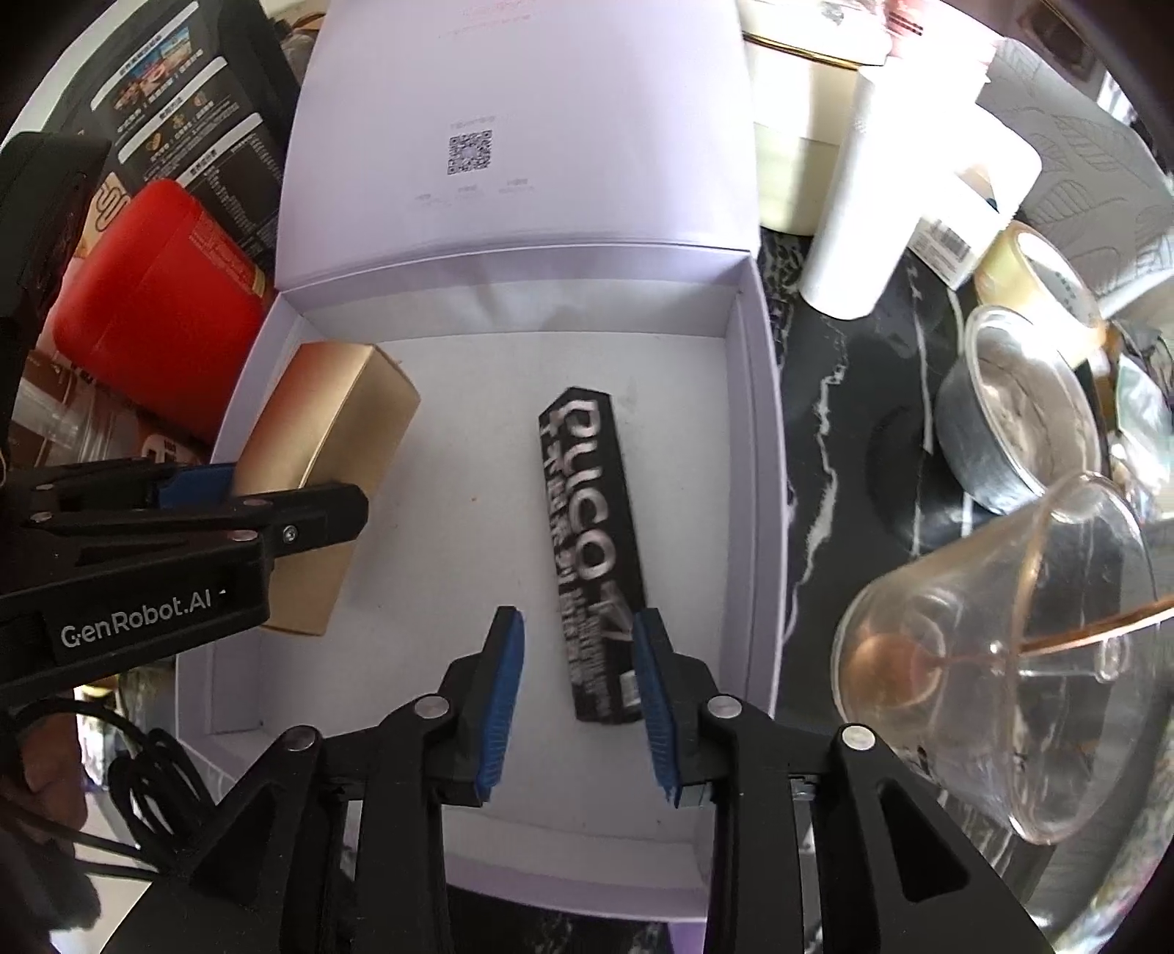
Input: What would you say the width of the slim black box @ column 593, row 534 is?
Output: Approx. 29 mm.
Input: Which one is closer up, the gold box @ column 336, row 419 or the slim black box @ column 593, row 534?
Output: The gold box.
